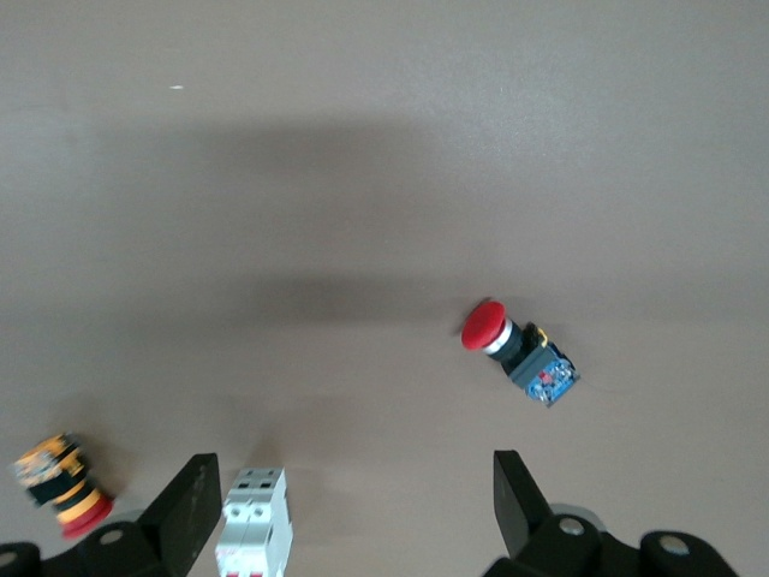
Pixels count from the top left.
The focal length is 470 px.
[INFO] closer to TCP (the white circuit breaker/the red push button @ column 517, row 349): The red push button
[INFO] Gripper-view vertical move to the orange-black button @ column 54, row 481: Down
[INFO] the orange-black button @ column 54, row 481 lateral offset from jaws: Left: 245 mm
